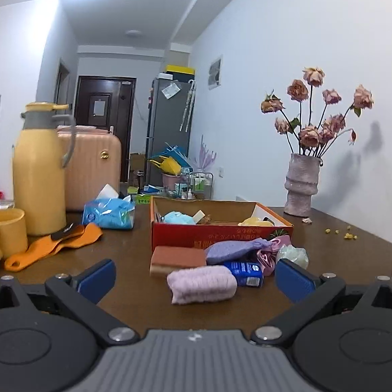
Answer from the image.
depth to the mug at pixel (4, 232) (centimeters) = 37
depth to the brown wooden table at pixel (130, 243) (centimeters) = 55
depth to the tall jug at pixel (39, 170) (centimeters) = 49
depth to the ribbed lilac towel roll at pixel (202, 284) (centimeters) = 36
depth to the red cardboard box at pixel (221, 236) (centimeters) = 53
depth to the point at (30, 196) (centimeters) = 49
